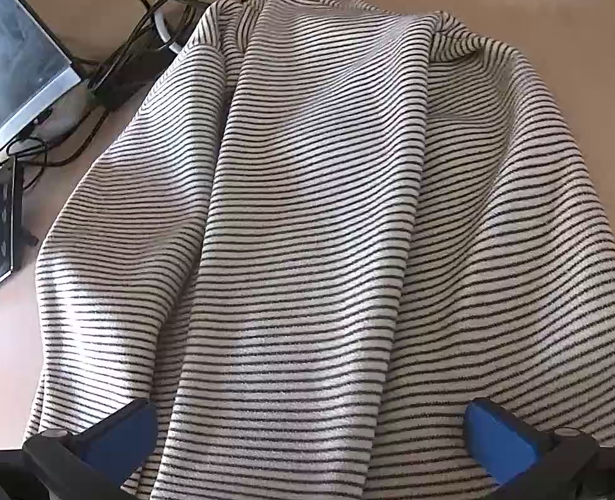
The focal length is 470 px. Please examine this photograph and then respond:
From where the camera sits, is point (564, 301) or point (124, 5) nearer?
point (564, 301)

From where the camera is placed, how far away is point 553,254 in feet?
0.447

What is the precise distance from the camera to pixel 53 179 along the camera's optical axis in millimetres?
467

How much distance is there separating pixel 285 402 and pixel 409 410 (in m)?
0.037

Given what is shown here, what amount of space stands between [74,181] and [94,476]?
42.8 centimetres

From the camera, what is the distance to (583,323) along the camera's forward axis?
0.397 ft

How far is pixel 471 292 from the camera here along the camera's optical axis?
0.140 meters

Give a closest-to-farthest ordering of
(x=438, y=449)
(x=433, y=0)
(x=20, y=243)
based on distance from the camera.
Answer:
(x=438, y=449) → (x=433, y=0) → (x=20, y=243)

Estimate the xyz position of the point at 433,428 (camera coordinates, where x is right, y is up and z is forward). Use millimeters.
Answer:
(35, -50, 122)

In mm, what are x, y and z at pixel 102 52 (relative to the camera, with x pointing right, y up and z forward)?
(-244, 240, 493)

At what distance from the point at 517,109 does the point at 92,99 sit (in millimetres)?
482

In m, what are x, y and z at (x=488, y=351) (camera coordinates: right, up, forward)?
(0.053, -0.029, 0.128)

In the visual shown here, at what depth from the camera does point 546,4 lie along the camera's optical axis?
0.789ft

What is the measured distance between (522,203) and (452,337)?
5.3 cm

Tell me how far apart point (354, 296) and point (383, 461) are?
0.170 feet

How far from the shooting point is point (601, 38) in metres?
0.207

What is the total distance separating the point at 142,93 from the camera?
45.3 cm

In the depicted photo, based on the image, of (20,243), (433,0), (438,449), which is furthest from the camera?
(20,243)

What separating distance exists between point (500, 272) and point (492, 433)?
5.6 cm

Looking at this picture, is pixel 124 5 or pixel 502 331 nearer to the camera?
pixel 502 331

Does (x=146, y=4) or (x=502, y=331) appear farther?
(x=146, y=4)

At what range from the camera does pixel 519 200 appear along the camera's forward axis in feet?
0.487

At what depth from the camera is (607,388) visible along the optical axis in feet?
0.356
